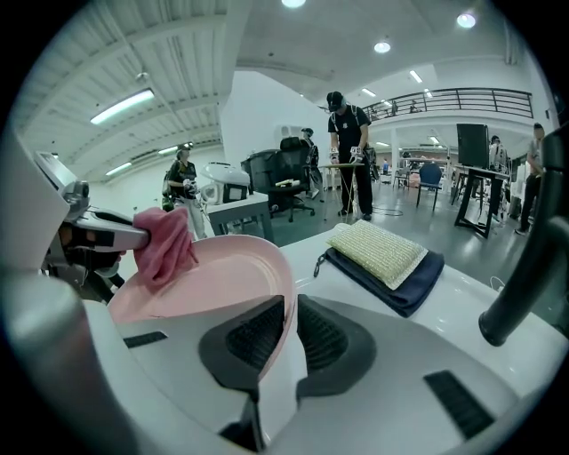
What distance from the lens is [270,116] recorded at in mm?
2637

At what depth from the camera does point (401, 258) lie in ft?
0.459

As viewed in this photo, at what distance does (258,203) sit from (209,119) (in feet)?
12.447

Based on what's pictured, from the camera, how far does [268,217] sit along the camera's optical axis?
3.128 feet

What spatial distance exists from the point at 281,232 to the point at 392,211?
1.777 meters

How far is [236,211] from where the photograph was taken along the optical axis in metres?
0.851

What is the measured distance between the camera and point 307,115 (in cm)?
319.5

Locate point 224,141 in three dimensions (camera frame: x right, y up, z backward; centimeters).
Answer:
(-118.4, 165.8, -211.3)

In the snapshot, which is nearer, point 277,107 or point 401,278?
point 401,278

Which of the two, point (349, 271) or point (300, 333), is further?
point (349, 271)

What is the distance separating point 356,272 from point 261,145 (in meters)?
3.264

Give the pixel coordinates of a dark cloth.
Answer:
[411, 295]

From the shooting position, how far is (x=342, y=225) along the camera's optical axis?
293 mm

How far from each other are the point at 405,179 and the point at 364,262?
5520 mm

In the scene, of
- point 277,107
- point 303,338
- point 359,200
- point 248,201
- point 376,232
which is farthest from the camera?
point 277,107

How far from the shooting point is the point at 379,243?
173mm

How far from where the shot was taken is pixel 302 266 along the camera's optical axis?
0.202 metres

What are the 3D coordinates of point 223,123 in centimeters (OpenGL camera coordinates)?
(-121.0, 200.5, -200.2)
